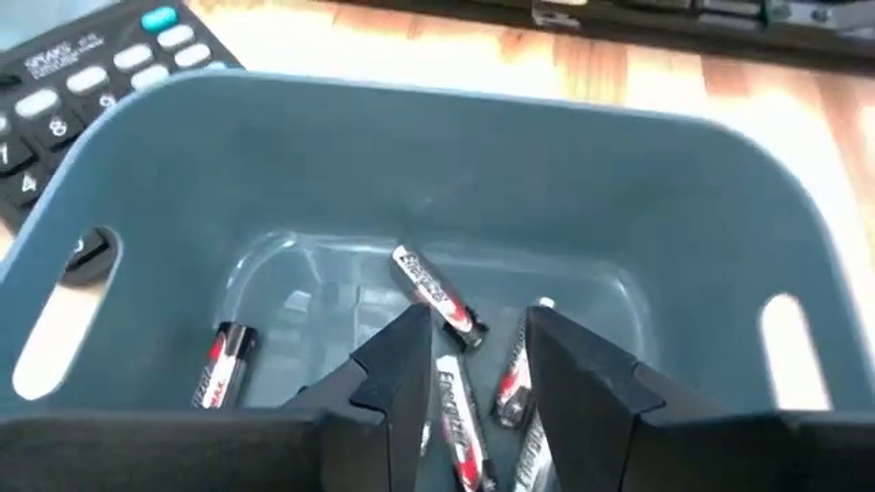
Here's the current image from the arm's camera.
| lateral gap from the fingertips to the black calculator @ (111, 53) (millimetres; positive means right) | -158 |
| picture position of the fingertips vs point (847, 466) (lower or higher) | higher |
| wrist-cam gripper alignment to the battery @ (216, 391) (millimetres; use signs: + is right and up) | (-87, -41) |
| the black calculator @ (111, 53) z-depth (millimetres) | 195 |
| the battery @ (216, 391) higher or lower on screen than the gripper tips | lower |
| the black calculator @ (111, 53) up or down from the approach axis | up |
